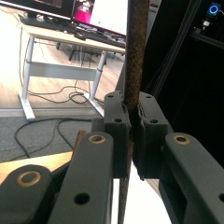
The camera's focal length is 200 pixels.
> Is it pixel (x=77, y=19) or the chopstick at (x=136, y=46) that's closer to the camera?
The chopstick at (x=136, y=46)
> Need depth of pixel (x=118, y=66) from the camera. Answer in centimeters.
410.5 cm
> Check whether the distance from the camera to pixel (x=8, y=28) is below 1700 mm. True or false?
False
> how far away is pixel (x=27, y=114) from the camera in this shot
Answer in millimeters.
1722 mm
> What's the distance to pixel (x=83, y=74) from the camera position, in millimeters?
2172 mm
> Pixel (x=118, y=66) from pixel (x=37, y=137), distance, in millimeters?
2867 mm
